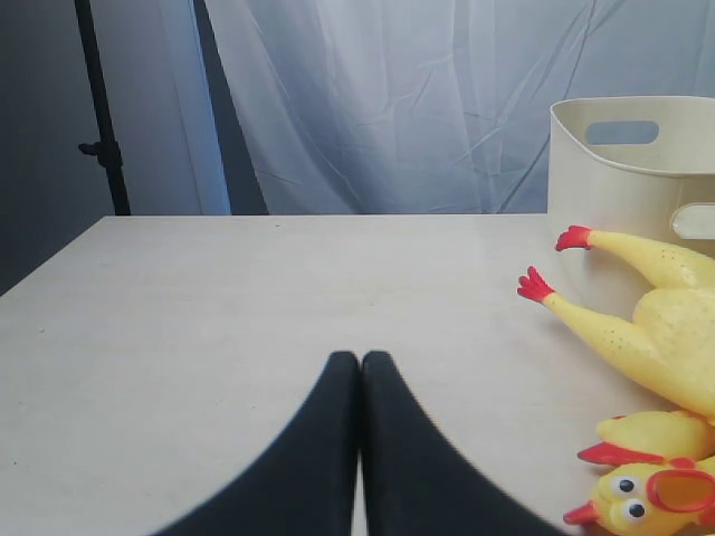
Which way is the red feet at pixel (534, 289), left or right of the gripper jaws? right
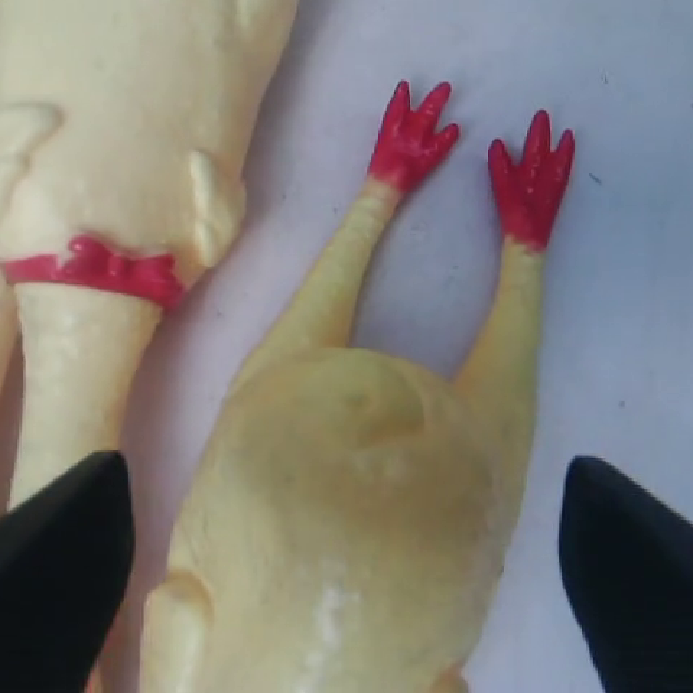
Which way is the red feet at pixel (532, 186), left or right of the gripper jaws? right
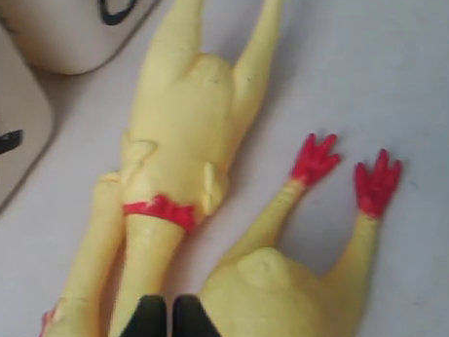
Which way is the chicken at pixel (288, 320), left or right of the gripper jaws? right
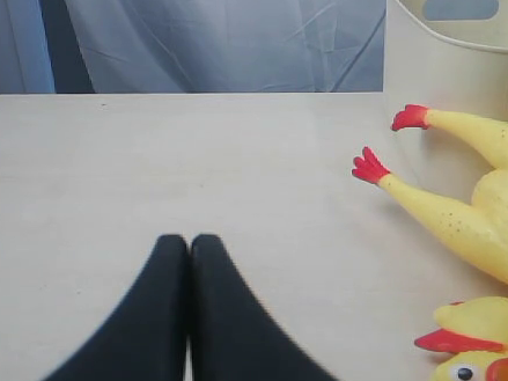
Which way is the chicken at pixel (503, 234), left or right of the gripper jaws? right
